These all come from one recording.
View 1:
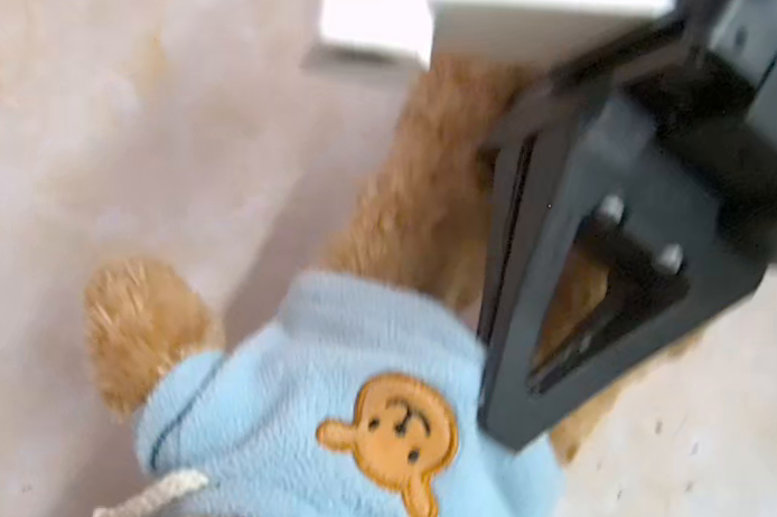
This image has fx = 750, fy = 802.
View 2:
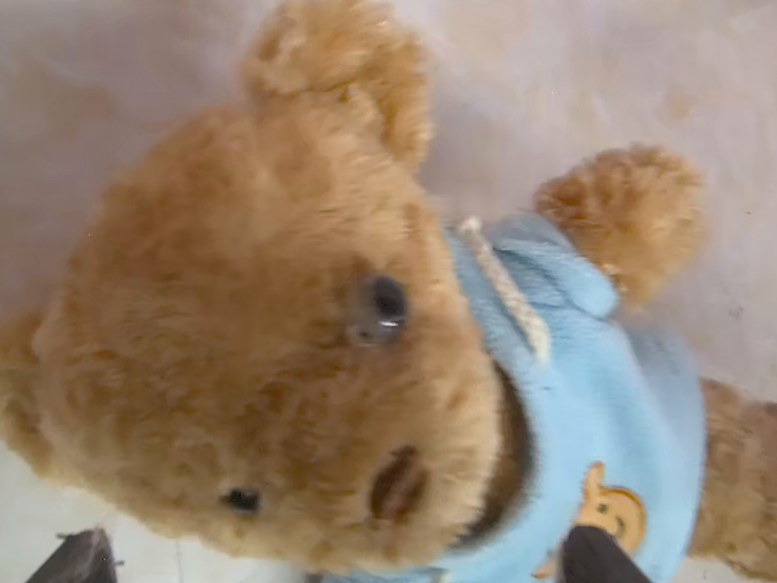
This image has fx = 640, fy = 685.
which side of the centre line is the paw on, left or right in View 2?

right

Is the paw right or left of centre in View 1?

left

